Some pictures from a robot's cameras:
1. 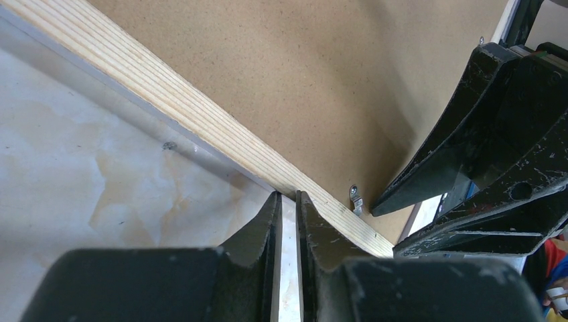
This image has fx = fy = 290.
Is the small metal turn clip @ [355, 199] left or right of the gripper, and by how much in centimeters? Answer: 4.4 right
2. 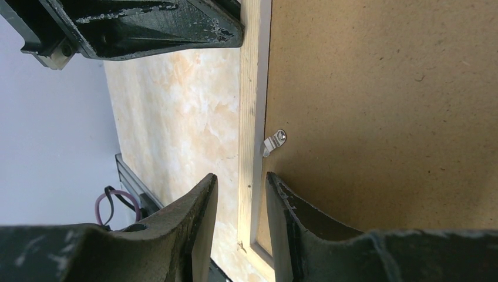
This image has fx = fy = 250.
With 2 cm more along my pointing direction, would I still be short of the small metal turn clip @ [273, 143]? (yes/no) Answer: No
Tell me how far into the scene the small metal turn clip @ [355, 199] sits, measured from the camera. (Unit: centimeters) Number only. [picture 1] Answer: 19.2
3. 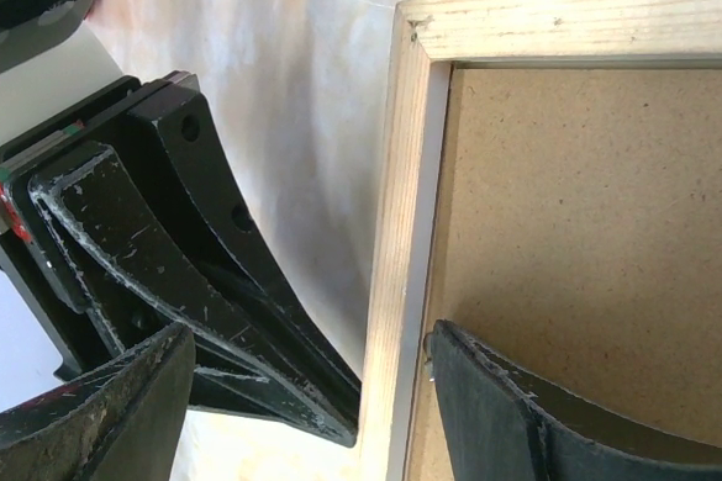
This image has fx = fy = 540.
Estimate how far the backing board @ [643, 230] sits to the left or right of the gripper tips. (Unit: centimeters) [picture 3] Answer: 6.5 right
